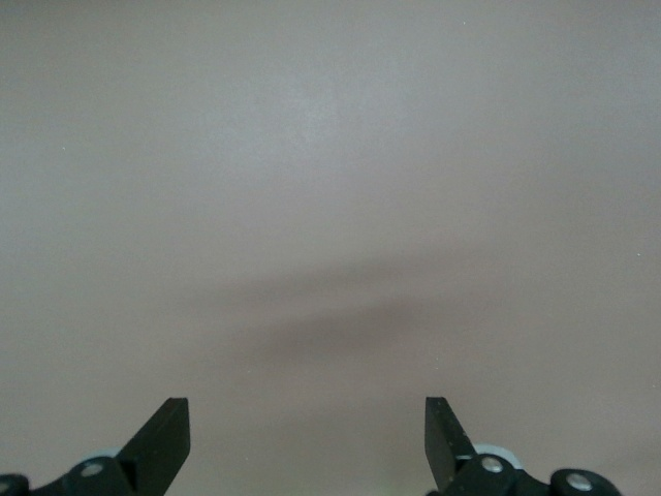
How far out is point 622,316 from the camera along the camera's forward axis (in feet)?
2.02

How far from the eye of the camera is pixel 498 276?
597 millimetres

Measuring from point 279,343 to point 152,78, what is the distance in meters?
0.41

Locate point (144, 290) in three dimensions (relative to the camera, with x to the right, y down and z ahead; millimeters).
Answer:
(-278, 56, 585)

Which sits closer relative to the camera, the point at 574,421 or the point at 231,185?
the point at 231,185

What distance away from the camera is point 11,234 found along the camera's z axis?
1.846 feet

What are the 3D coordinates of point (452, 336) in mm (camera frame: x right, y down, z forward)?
(183, 129, 613)

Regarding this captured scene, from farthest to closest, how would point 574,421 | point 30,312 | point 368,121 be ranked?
point 574,421, point 30,312, point 368,121

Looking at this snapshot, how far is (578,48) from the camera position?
54.0cm

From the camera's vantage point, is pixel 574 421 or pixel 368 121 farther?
pixel 574 421

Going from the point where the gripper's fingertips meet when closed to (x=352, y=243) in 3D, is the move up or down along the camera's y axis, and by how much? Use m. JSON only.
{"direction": "up", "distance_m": 0.075}

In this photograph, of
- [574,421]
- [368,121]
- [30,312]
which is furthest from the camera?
[574,421]

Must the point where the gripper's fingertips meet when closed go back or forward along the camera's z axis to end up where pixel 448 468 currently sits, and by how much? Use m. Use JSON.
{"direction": "back", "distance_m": 0.045}

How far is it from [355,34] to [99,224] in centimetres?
44.1

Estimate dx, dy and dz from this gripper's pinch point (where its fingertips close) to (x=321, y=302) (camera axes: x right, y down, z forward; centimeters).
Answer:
(-0.8, 1.2, 43.3)

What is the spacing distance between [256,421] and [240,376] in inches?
3.14

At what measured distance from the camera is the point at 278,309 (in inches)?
23.49

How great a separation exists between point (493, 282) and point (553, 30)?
35.5 centimetres

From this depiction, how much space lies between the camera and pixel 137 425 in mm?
624

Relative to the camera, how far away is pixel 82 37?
51.8cm

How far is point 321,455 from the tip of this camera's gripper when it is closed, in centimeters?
54.9

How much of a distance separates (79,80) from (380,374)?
595mm

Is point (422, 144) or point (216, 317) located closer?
point (422, 144)

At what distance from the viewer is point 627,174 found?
0.57m

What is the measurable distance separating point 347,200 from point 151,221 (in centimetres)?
28.0

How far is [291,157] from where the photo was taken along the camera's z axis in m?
0.56

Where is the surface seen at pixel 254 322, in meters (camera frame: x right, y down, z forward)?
(-0.118, 0.105, 0.599)
